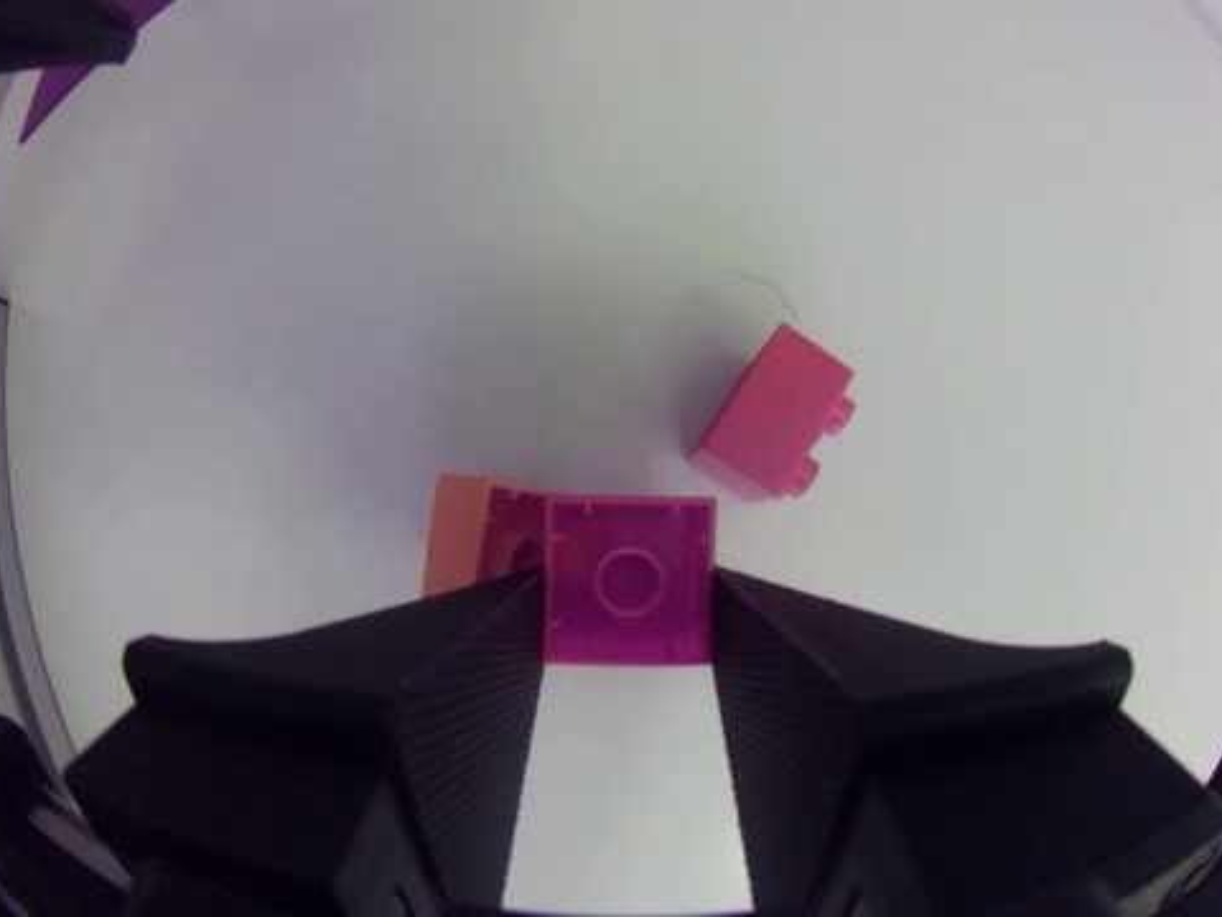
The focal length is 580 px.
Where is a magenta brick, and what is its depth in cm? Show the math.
Position in the image: (627, 574)
Opposite edges: (628, 497), (628, 666)
Size in the image = 666 - 497 = 169 px
True size ~ 3.2 cm
Distance from the camera = focal length * true size / size in the image = 580 * 3.2 / 169 = 11.0 cm
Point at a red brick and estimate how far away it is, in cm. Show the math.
Position in the image: (772, 406)
Opposite edges: (734, 390), (816, 445)
Size in the image = sqrt((816 - 734)**2 + (445 - 390)**2) = 99 px
True size ~ 2.0 cm
Distance from the camera = focal length * true size / size in the image = 580 * 2.0 / 99 = 11.7 cm
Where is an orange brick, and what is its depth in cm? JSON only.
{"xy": [482, 538], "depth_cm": 10.7}
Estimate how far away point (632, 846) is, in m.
0.12
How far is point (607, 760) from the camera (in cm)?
13.0
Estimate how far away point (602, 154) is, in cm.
15.8
